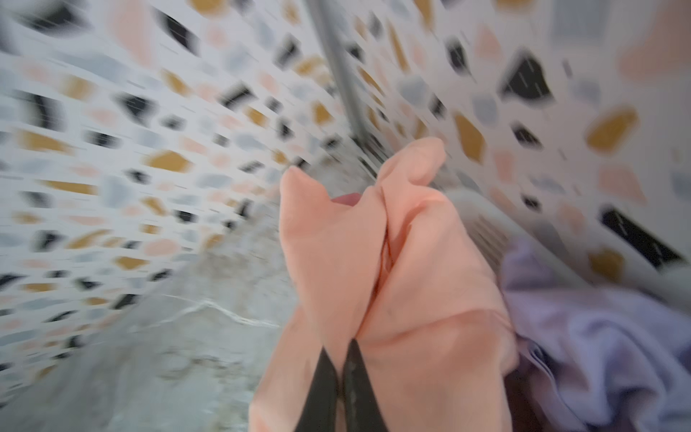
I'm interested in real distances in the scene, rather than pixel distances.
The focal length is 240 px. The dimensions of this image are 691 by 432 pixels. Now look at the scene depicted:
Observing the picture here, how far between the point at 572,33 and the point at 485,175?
15.9 cm

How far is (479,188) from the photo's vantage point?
320mm

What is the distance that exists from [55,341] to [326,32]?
0.84 meters

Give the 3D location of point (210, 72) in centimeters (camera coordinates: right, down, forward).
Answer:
(-19.6, -19.9, 36.7)

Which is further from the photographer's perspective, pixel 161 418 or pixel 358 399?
pixel 161 418

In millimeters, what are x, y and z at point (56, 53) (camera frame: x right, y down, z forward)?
(-330, -175, 282)

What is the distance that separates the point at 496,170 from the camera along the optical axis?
273 mm

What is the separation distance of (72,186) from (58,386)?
1.552 ft

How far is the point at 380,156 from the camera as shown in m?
0.55

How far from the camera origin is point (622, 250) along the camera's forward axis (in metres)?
0.20

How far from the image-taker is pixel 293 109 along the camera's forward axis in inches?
18.46

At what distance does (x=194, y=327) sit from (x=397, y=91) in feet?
1.79

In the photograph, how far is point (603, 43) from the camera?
14.0cm

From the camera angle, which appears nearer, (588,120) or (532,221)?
(588,120)

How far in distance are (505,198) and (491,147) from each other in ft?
0.22

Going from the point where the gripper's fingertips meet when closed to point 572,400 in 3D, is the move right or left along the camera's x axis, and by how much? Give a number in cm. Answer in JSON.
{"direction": "right", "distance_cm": 15.7}

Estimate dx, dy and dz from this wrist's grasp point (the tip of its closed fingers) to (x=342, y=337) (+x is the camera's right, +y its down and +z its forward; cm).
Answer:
(0.2, -0.4, 0.2)

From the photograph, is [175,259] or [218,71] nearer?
[218,71]

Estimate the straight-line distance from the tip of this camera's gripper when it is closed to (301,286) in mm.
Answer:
29

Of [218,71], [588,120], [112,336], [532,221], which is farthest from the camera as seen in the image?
[112,336]

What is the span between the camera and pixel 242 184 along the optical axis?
1.718 ft

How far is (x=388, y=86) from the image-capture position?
37.0 centimetres

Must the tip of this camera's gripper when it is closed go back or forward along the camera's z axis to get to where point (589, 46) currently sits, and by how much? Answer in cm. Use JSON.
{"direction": "forward", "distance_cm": 5.2}

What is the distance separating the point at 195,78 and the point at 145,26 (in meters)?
0.07

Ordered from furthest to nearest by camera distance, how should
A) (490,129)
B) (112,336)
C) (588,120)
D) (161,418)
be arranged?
(112,336)
(161,418)
(490,129)
(588,120)

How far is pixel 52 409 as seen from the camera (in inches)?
20.07

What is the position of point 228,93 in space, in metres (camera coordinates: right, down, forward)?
(-0.182, -0.184, 0.396)
